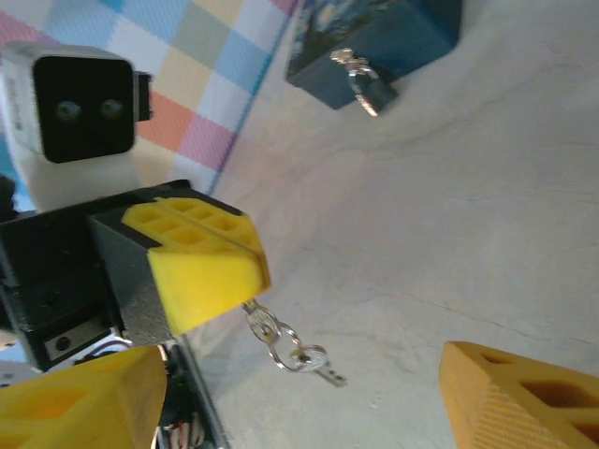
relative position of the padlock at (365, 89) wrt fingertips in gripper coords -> The gripper-frame move from the fingertips to the padlock at (365, 89) is 6.7 centimetres to the right, 3.3 centimetres up and 32.0 centimetres forward.
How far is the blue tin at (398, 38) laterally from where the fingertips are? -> Taken left-right from the claw, the blue tin at (398, 38) is located 8.8 centimetres to the right.
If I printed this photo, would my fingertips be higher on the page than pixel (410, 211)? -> No.
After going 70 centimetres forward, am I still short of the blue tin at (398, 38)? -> no
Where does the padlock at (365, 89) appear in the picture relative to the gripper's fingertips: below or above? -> The padlock at (365, 89) appears above the gripper's fingertips in the picture.
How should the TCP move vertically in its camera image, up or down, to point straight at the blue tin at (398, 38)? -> In the wrist camera image, pointing straight at the blue tin at (398, 38) requires the gripper to move up.
